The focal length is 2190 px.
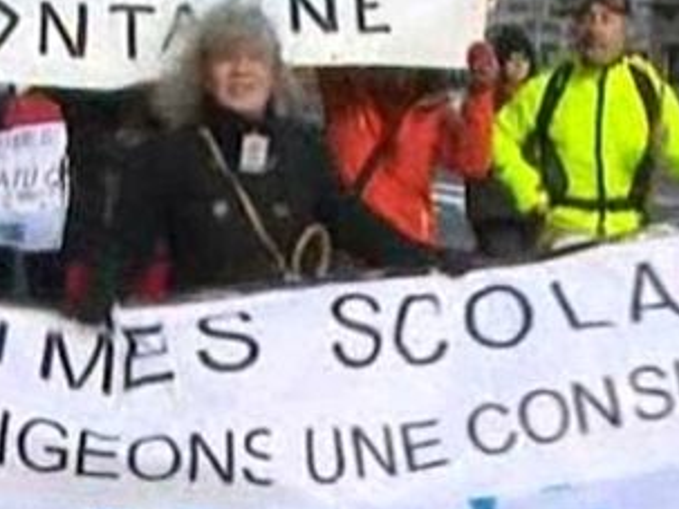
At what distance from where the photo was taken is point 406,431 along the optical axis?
17.3ft

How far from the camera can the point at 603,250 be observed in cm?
548

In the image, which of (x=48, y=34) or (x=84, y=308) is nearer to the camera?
(x=84, y=308)

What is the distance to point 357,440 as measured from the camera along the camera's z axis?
5.27 meters

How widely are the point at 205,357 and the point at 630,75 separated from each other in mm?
2436

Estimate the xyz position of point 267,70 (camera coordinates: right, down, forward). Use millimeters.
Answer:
(-192, -491, 5879)

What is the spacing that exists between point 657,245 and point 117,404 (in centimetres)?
139

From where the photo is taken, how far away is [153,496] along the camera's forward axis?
5230mm

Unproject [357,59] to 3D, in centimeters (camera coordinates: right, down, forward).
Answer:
(6, -69, 778)

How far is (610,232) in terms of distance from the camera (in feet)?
23.6

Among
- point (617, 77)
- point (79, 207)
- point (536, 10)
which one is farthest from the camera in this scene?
point (536, 10)

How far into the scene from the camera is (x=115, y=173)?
271 inches

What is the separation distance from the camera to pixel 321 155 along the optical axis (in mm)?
6033

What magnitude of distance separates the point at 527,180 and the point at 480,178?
4.45 feet

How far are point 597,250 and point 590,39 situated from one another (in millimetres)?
1831

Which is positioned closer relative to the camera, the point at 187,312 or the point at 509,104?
the point at 187,312

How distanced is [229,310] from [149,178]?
0.65 metres

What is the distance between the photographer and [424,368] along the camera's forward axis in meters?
5.34

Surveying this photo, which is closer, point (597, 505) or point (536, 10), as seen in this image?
point (597, 505)

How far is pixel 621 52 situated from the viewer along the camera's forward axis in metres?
7.25

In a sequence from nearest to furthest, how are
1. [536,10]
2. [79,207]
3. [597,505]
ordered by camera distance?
1. [597,505]
2. [79,207]
3. [536,10]

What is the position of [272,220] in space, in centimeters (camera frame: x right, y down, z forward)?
(-18, -9, 588)

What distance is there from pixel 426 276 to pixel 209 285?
70 cm
